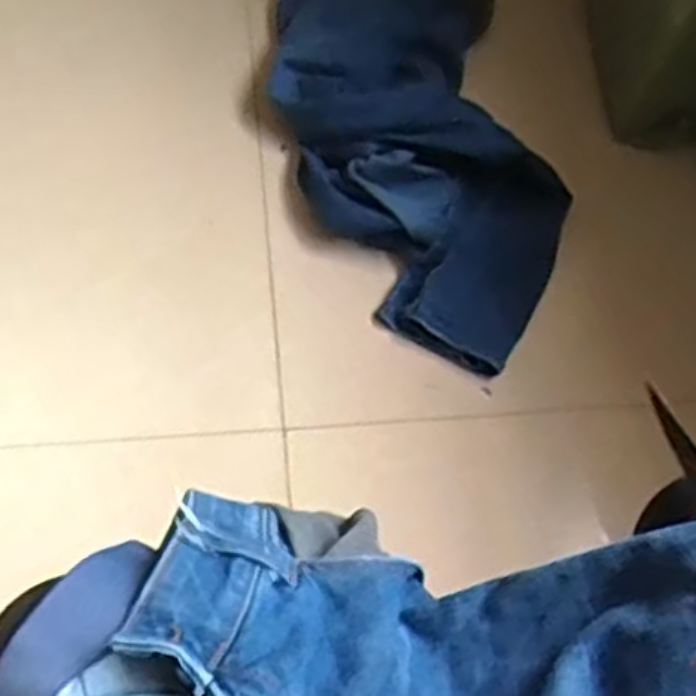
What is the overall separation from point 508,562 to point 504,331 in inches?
11.36

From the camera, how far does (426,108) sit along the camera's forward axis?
120.7cm

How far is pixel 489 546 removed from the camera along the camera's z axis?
1.04m

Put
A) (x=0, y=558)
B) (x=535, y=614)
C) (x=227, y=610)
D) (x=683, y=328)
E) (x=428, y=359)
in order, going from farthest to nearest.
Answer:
(x=683, y=328) → (x=428, y=359) → (x=0, y=558) → (x=535, y=614) → (x=227, y=610)

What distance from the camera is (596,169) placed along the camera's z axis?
4.491 feet

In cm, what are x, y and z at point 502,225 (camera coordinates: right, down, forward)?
(19.3, -15.2, 117.2)

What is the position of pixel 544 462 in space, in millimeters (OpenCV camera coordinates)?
(221, 129, 1056)

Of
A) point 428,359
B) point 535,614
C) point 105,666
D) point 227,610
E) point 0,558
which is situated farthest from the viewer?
point 428,359

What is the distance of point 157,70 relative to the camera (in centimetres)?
147.6

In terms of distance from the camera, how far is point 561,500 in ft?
3.43

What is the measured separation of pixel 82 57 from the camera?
59.41 inches

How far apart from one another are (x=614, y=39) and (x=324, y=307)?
2.040ft

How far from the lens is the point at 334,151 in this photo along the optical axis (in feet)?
4.19

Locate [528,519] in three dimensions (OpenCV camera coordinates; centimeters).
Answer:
(20.1, 19.1, 104.3)

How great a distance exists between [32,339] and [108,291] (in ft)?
0.38

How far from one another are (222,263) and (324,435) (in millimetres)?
292

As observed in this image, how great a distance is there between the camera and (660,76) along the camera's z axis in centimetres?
129.8

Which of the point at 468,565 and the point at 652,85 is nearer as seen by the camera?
the point at 468,565

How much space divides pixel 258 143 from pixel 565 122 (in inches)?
18.29

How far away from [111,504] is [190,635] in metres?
0.66

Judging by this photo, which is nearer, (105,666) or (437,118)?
(105,666)

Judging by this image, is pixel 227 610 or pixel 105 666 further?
pixel 227 610

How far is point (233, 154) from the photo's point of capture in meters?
1.34
